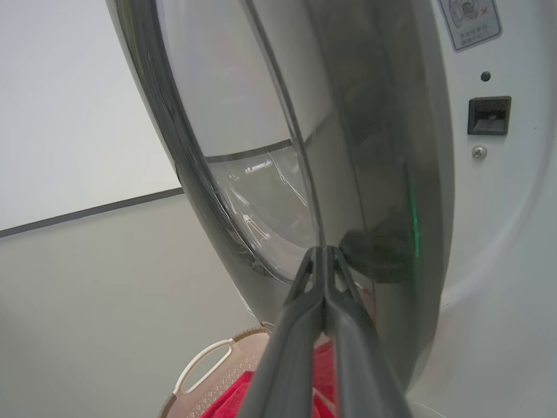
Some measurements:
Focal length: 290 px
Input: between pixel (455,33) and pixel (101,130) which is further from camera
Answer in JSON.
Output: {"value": "pixel (101,130)"}
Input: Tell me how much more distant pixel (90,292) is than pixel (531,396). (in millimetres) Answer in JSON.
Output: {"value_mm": 764}
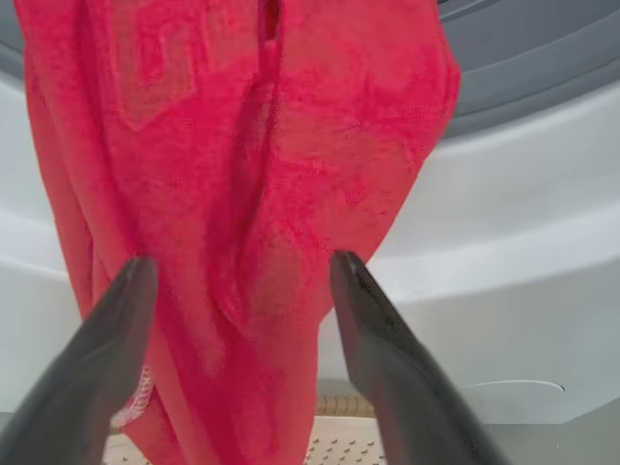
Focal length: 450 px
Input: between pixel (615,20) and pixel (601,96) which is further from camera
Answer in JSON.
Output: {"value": "pixel (601,96)"}
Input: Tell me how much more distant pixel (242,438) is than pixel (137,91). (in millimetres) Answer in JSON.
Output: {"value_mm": 64}
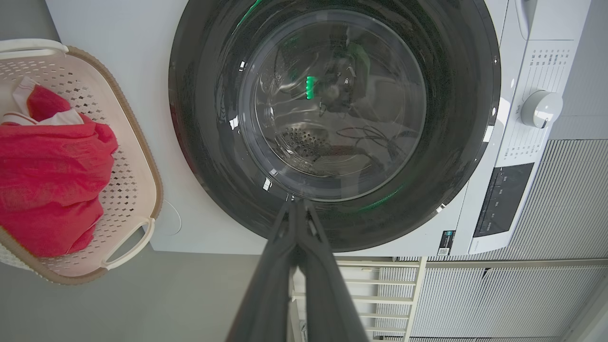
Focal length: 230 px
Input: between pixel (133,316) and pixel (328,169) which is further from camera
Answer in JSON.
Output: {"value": "pixel (133,316)"}
